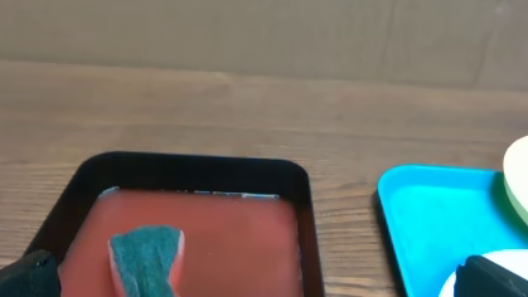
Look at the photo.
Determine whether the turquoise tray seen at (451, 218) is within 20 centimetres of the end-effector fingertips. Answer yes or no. No.
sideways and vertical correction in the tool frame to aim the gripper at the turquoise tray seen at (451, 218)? 17.0 centimetres to the right and 15.6 centimetres down.
